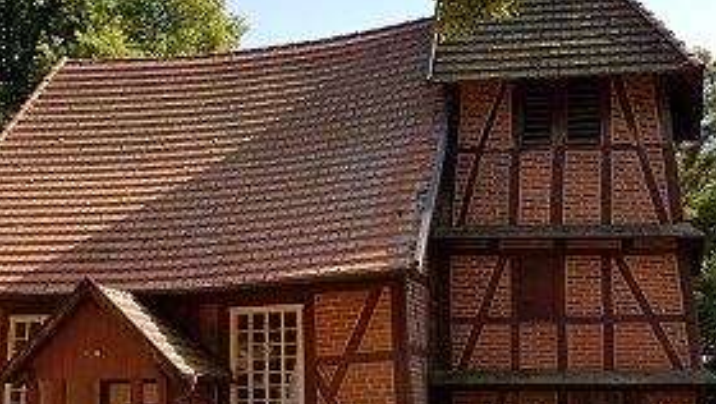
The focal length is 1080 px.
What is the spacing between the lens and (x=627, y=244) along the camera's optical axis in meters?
17.5

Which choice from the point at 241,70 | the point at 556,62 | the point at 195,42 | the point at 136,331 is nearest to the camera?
the point at 136,331

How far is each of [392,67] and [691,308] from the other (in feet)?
22.0

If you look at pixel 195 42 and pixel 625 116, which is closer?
pixel 625 116

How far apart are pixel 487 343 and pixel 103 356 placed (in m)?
6.02

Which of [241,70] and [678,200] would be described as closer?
[678,200]

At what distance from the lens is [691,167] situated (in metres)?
30.6

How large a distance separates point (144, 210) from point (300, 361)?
4.23 meters

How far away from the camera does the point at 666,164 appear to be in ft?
58.9

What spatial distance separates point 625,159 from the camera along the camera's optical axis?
1805 centimetres

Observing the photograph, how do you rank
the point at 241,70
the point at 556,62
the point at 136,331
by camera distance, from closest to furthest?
the point at 136,331 < the point at 556,62 < the point at 241,70

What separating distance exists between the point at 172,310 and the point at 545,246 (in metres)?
6.09

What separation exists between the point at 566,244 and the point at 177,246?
6.27m

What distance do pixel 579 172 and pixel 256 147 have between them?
5701 millimetres

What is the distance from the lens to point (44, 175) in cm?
1998

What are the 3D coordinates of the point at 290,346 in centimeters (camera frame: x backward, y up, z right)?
(-1682, -225, -107)

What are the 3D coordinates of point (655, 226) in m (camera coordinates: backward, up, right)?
(-17.33, -0.38, 4.60)

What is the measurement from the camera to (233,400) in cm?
1694

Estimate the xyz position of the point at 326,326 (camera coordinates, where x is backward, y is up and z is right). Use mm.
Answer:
(-16546, -1894, -502)

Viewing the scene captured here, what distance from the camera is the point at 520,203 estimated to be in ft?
59.1

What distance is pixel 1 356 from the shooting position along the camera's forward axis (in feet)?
58.1

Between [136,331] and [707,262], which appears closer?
[136,331]

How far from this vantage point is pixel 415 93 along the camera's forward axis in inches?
753
